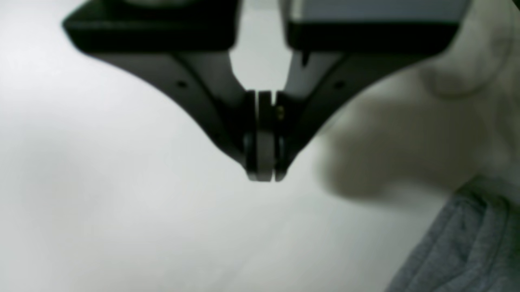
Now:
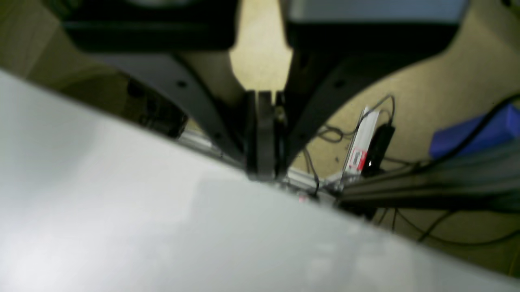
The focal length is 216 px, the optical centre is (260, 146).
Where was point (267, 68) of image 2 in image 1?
out of view
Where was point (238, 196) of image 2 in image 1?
out of view
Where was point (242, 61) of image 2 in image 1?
out of view
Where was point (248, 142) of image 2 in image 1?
on the gripper
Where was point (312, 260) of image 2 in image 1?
out of view
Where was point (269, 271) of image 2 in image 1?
out of view
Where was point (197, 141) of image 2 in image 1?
out of view
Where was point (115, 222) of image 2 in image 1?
out of view
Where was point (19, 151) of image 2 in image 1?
out of view
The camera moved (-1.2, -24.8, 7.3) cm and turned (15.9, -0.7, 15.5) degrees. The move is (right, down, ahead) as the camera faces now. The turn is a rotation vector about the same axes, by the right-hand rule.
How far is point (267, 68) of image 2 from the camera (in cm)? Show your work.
Match in image 1: out of view, so can't triangulate
Depth by eye ≈ 98.8 cm
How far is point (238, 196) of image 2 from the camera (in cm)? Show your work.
Match in image 1: out of view, so can't triangulate
Depth by eye ≈ 16.3 cm
